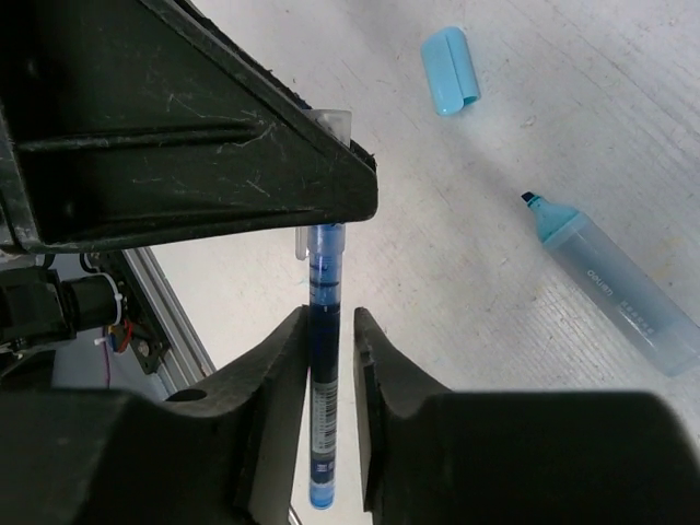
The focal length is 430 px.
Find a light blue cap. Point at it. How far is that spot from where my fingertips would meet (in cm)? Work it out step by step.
Where the fingertips would meet: at (332, 316), depth ≈ 14.9 cm
Light blue cap: at (448, 66), depth ≈ 21.6 cm
Forward = object depth - fingertip depth = 21.6 - 14.9 = 6.7 cm
Right of the fingertips ≈ 5.6 cm
Down from the fingertips ≈ -11.9 cm
Total distance = √(forward² + right² + down²) = √(6.7² + 5.6² + (-11.9)²) = 14.8 cm
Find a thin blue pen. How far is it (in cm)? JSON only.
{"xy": [326, 237], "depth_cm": 12.6}
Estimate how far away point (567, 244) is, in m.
0.197
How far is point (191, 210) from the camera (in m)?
0.108
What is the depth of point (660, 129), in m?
0.181
